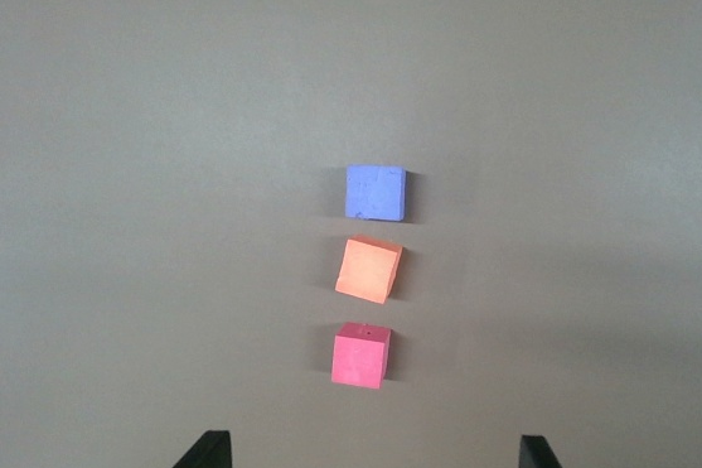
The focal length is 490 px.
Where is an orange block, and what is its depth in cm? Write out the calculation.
Location: (371, 260)
Edge pixels: (343, 262), (394, 275)
Apparent size = √((394 - 343)² + (275 - 262)²) = 53 px
Real size ≈ 6.1 cm
Depth = focal length × real size / apparent size = 490 × 6.1 / 53 = 56.4 cm
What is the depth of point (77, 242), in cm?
64.6
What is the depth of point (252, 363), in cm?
65.6
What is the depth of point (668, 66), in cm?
55.2
